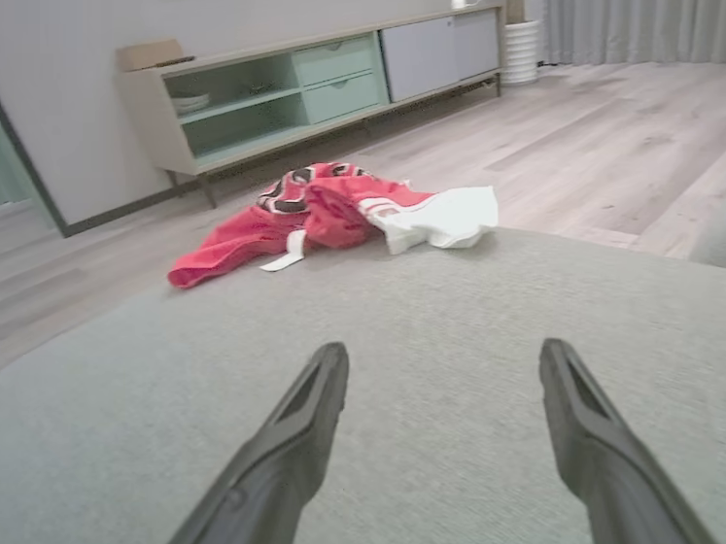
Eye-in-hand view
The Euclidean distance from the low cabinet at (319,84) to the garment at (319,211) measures 1.859 m.
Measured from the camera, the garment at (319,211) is 0.460 m away.
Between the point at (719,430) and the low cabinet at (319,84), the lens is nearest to the point at (719,430).
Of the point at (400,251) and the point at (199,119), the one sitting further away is the point at (199,119).
